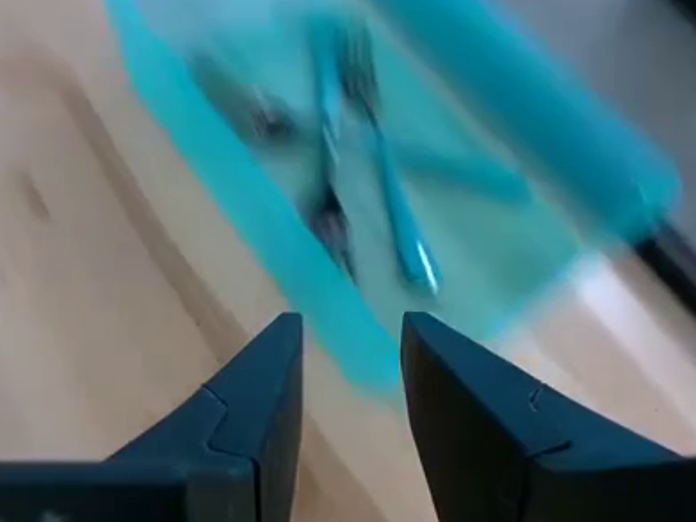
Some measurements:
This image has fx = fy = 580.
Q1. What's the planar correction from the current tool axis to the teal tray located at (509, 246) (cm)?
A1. right: 10.0 centimeters; down: 5.7 centimeters

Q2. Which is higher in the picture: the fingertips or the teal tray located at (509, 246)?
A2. the teal tray located at (509, 246)

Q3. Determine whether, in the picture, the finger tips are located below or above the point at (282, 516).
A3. above

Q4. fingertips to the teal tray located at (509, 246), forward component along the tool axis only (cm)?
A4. ~20.2 centimeters

